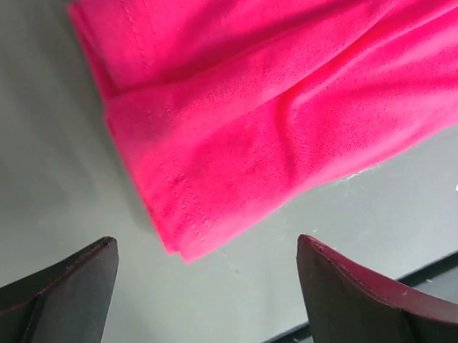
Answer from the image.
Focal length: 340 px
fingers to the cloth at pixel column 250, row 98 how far 6.4 cm
